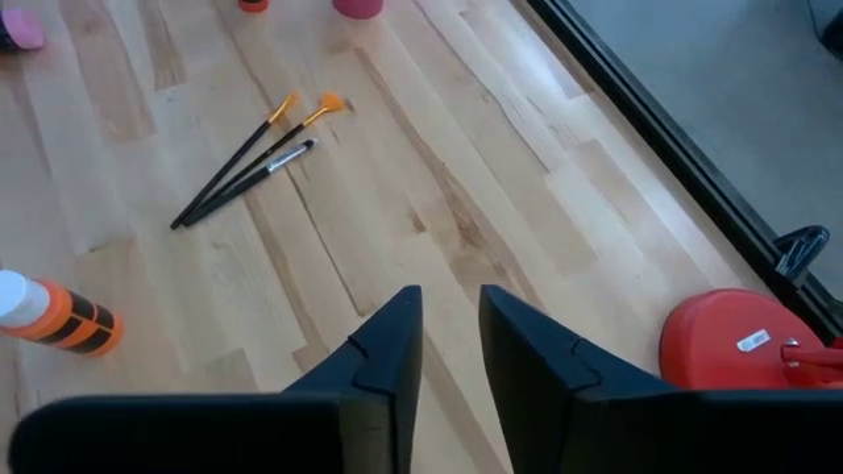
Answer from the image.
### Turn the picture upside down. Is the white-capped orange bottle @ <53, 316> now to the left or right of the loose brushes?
right

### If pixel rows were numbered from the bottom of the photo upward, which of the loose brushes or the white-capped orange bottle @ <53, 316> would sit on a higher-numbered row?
the loose brushes

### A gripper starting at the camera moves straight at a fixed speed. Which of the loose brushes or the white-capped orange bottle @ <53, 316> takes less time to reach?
the white-capped orange bottle

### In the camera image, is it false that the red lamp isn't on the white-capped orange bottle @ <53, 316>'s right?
yes

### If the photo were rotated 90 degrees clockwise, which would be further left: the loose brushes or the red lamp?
the red lamp

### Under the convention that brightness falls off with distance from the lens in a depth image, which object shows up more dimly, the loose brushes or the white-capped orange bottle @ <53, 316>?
the loose brushes

